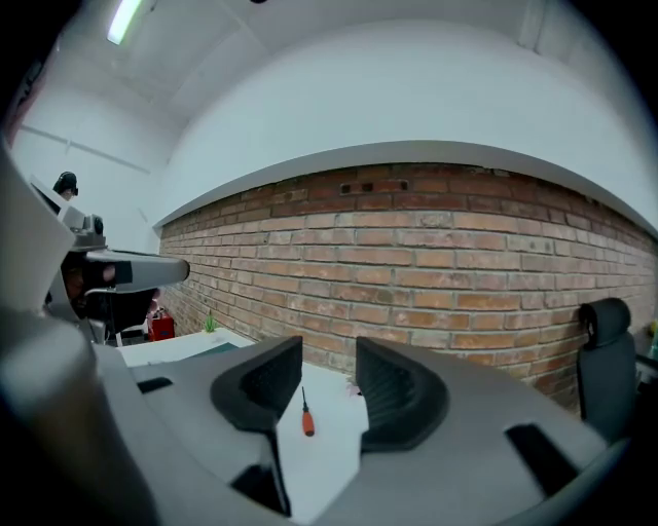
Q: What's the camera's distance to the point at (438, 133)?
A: Close to 27.6 cm.
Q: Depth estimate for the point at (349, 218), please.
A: 49.1 cm.
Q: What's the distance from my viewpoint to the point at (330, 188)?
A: Estimated at 52.4 cm.
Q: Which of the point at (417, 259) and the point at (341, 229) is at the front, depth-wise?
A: It's the point at (417, 259).
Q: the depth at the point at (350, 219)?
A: The point at (350, 219) sits about 48.9 cm away.
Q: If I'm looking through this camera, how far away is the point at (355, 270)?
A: That's 46.6 cm.
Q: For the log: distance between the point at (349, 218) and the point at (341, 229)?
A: Close to 4.4 cm.
